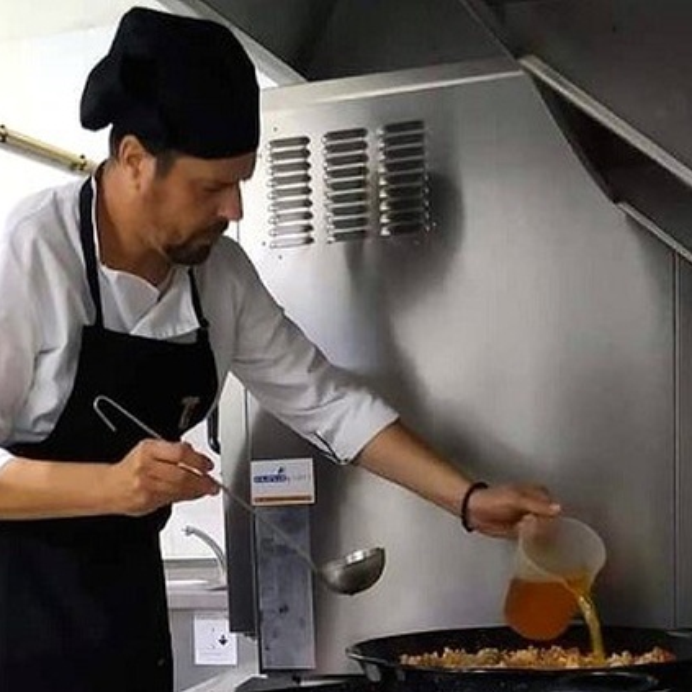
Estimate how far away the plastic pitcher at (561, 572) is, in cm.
154.4
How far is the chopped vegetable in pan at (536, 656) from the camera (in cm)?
143.9
